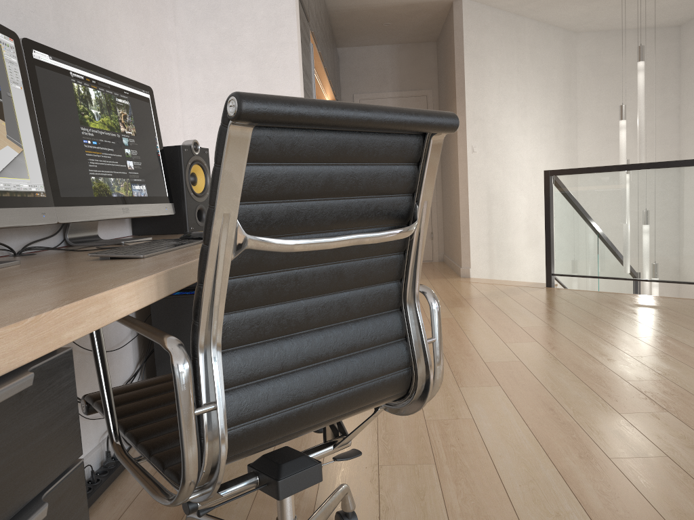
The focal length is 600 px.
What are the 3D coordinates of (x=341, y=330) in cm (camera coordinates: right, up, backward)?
(-1, -13, -108)

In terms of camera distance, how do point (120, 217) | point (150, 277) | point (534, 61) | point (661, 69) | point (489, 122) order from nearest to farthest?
1. point (150, 277)
2. point (120, 217)
3. point (489, 122)
4. point (534, 61)
5. point (661, 69)

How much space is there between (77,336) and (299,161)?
0.41 m

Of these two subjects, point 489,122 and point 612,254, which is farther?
point 489,122

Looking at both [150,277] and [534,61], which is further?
[534,61]

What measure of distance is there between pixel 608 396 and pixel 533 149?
4.75m

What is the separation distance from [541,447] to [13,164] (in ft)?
5.69

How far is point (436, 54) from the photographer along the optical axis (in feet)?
24.1

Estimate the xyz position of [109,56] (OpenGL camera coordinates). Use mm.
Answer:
(-863, 740, -2183)

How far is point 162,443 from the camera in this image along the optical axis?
104 cm

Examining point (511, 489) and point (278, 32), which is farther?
point (278, 32)

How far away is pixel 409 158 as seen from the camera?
107 centimetres

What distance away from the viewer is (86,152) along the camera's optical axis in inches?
66.0

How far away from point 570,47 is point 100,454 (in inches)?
277

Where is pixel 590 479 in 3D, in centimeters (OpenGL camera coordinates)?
(71, -64, -174)

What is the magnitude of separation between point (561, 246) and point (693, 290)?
10.3 ft

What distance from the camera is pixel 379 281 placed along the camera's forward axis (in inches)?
44.6

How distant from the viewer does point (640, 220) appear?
180 inches

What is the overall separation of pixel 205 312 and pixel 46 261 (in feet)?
1.94

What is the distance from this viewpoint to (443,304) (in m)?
4.64

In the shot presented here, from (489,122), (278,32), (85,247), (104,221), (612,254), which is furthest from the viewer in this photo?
(489,122)

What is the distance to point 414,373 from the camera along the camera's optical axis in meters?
1.19

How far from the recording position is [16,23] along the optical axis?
5.28ft
